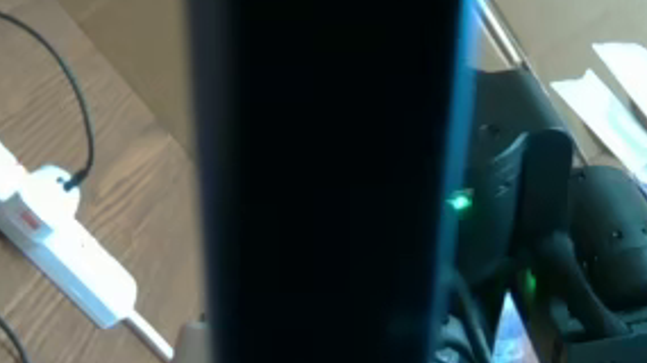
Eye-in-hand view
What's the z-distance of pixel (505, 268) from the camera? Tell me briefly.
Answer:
The photo places pixel (505, 268) at a depth of 273 millimeters.
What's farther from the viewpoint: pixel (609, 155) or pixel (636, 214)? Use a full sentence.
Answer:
Seen from the camera, of pixel (609, 155) and pixel (636, 214) the further one is pixel (609, 155).
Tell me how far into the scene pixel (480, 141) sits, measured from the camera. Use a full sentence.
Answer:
In this image, the depth of pixel (480, 141) is roughly 235 millimeters.
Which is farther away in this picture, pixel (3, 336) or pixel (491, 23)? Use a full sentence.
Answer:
Checking pixel (3, 336) against pixel (491, 23), the farther from the camera turns out to be pixel (491, 23).
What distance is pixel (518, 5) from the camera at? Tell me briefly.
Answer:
Looking through the camera, pixel (518, 5) is about 926 millimeters away.
